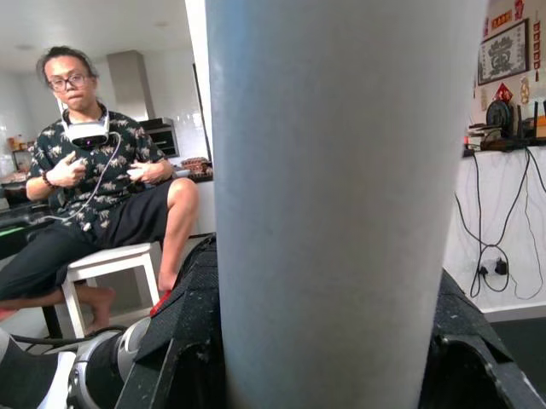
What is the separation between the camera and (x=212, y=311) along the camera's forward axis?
65mm

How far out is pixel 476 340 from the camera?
60 mm

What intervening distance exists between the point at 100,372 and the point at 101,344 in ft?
0.068

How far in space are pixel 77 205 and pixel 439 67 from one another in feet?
5.149

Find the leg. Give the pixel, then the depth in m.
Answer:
[333,205], 0.050 m

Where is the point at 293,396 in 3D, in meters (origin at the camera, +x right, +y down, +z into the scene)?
(0.003, 0.032, 0.056)

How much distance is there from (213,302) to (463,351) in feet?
0.150

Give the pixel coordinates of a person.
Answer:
[93,187]

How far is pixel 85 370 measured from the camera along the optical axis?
0.894 feet

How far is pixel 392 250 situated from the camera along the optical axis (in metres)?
0.053

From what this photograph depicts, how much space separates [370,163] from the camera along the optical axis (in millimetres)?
49

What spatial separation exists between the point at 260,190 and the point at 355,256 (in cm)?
1.8

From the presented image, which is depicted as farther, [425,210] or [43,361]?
[43,361]

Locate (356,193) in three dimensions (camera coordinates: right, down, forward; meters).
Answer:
(0.012, -0.001, 0.050)

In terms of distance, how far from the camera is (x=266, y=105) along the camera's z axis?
0.050 meters

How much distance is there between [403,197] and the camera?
5.1 centimetres

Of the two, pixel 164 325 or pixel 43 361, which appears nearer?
pixel 164 325

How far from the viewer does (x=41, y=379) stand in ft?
0.983

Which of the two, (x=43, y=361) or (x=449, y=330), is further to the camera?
(x=43, y=361)
